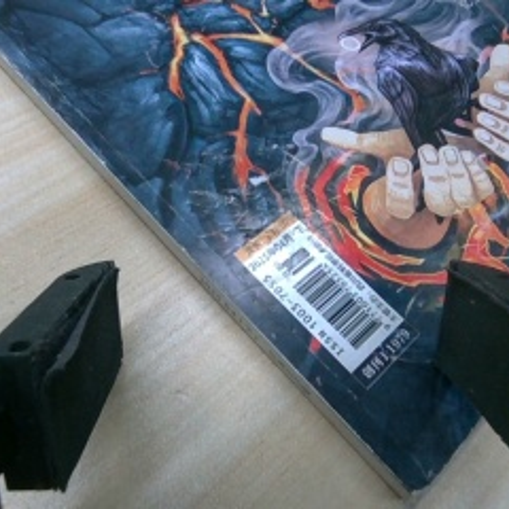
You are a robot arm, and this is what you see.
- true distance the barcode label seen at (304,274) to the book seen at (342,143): 2 inches
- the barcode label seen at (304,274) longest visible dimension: 2 inches
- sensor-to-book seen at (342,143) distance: 6 inches
